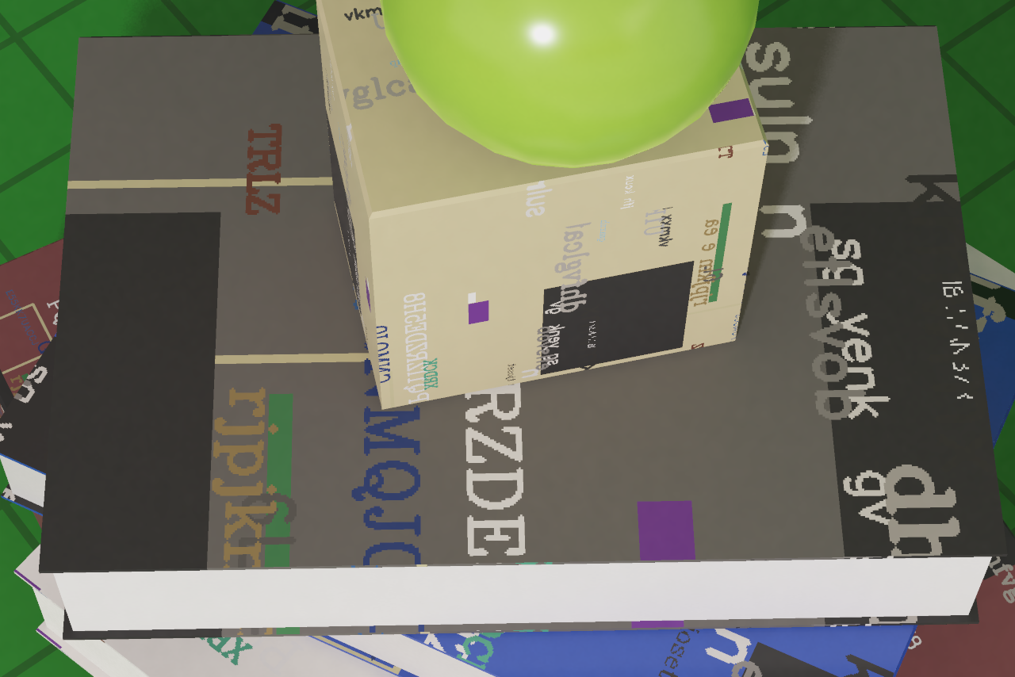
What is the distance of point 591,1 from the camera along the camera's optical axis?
390mm

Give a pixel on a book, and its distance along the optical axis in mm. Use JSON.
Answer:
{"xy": [522, 488], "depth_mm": 482}

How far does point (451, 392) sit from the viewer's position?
1.607ft

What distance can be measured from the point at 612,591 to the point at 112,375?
105 mm

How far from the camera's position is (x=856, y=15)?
74.2 centimetres

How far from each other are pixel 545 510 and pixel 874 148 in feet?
0.350

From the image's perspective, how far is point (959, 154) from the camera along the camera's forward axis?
0.718m

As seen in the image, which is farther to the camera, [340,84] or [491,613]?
[491,613]

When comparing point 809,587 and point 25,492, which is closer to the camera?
point 809,587

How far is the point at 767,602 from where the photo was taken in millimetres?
496

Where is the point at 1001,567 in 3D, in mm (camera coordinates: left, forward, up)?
(-111, 571, -51)

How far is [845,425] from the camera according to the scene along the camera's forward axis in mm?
489

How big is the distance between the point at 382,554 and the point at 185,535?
0.037 metres

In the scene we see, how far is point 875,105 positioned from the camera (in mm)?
527

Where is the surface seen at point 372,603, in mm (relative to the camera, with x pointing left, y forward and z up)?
(26, 492, -51)

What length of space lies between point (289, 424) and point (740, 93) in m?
0.111

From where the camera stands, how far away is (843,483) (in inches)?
19.02

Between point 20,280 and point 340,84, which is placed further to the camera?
point 20,280
